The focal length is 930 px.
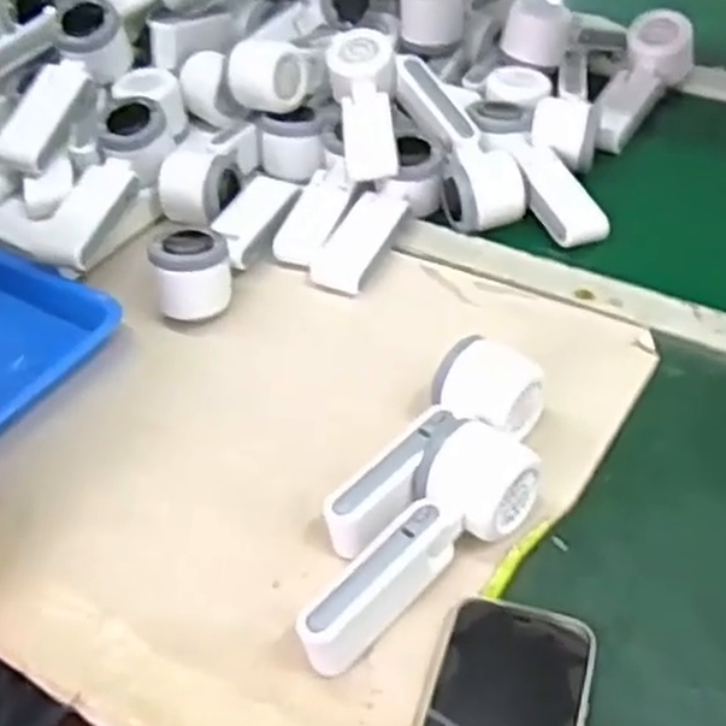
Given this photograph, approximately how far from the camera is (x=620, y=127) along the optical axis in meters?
0.81

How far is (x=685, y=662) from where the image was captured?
1.575 ft

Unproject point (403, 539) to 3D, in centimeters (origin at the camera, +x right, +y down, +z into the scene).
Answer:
(2.2, 9.4, 49.3)

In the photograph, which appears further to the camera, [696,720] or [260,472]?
[260,472]

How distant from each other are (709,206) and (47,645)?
74.5 centimetres

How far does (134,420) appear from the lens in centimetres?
61.9

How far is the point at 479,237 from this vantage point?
0.75m

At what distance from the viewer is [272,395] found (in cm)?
63.7

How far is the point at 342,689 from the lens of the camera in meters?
0.48

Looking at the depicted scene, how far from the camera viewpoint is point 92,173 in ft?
2.52

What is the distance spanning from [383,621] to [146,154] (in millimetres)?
457

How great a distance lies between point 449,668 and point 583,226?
0.39 metres

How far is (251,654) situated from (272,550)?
65mm

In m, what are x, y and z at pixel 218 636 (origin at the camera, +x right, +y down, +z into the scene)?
(-0.079, 0.150, 0.509)

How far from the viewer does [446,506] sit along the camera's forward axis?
1.713 ft

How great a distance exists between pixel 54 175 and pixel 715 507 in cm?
57.7

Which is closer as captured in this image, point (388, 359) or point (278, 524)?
point (278, 524)

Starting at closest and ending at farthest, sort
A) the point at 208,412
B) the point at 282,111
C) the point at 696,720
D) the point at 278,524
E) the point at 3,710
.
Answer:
the point at 696,720 < the point at 278,524 < the point at 208,412 < the point at 3,710 < the point at 282,111

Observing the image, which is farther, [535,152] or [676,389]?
[535,152]

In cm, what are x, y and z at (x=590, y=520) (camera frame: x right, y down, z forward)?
(13.5, 9.4, 54.7)

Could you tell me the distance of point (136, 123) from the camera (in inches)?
30.47

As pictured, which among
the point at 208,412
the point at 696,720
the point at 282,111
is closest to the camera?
the point at 696,720

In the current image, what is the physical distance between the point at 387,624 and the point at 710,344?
30.7 cm
